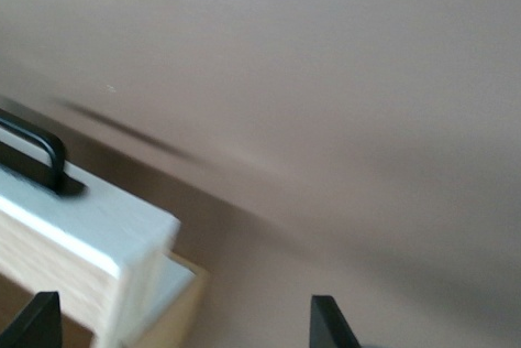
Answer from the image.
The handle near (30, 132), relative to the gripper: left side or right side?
Should be left.
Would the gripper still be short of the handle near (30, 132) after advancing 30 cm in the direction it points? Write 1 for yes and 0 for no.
0
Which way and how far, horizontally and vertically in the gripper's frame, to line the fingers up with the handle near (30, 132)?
Move 11.8 cm to the left and 5.5 cm up.
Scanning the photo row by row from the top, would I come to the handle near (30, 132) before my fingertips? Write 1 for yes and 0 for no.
1.
